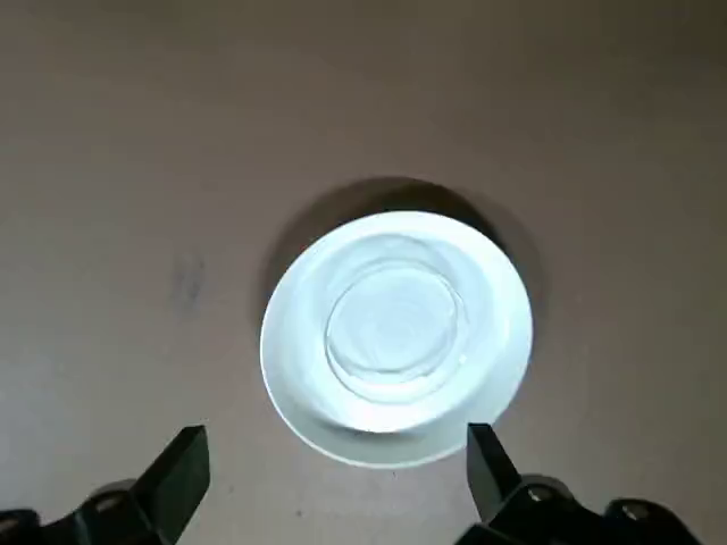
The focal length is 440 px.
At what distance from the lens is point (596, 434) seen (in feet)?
1.183

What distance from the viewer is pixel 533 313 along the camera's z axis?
1.063ft

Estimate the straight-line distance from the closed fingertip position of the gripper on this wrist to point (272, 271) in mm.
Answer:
155

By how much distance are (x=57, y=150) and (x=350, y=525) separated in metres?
0.336

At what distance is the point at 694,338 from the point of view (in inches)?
13.72

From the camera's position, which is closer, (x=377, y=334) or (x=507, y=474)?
(x=507, y=474)

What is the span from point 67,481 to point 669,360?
465 mm

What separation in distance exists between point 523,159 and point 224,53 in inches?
7.77

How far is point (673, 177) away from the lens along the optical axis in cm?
30.9

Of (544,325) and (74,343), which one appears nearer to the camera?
(74,343)

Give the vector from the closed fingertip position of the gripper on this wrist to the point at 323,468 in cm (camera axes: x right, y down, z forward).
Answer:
(-2.3, 9.4, 17.9)

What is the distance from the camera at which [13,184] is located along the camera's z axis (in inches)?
10.07

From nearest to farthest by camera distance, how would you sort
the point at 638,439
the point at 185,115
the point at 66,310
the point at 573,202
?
the point at 185,115 < the point at 66,310 < the point at 573,202 < the point at 638,439

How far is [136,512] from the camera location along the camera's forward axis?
9.5 cm

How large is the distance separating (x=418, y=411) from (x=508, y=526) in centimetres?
25.1

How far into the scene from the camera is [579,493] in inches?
14.76

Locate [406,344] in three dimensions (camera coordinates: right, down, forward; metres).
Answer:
(0.029, 0.050, 0.314)

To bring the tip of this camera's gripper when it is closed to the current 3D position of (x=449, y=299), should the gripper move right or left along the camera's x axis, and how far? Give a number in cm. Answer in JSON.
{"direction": "right", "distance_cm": 6.7}

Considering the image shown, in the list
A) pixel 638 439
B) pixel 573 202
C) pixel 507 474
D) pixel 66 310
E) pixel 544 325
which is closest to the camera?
pixel 507 474

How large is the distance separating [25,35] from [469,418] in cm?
36.5

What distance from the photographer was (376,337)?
1.015ft

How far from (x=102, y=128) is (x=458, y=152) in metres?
0.216

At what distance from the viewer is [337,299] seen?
0.297 metres

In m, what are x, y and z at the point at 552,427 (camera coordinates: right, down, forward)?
(0.151, 0.124, 0.353)

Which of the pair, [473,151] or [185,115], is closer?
[185,115]

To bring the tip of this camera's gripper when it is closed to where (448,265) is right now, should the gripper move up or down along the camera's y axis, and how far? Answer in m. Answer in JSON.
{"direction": "up", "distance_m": 0.061}

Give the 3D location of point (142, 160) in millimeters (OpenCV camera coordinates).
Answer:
(-133, -68, 262)
